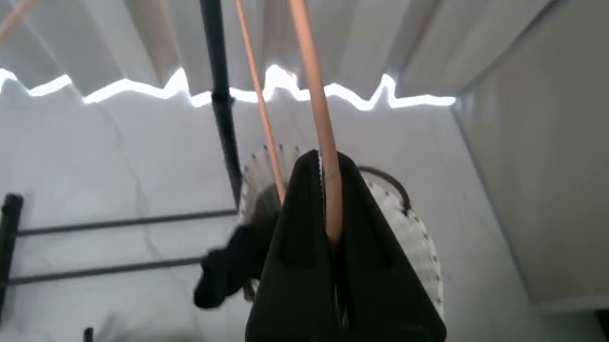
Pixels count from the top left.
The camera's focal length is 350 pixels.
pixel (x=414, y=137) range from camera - 1.368 m
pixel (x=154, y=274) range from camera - 1.044 m
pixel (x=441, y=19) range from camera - 1.015 m
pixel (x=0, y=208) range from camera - 1.050 m
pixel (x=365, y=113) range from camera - 1.371 m
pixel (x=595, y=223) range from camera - 0.963 m
